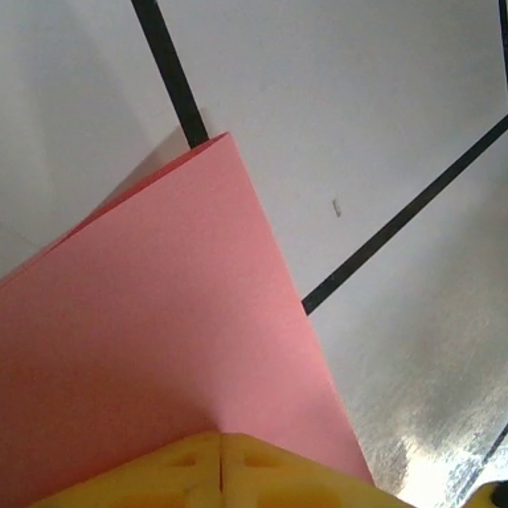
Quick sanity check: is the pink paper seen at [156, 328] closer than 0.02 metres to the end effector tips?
no
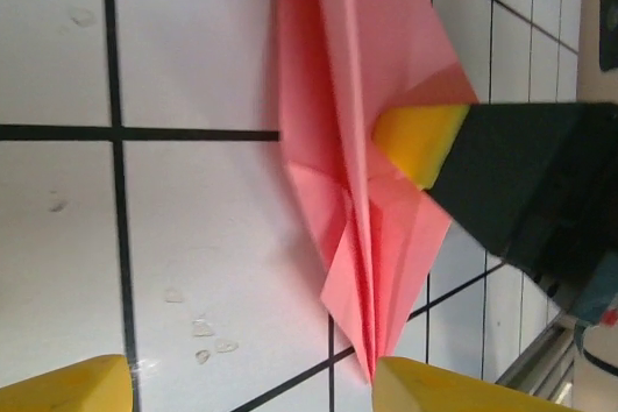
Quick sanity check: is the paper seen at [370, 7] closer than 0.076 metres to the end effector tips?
no
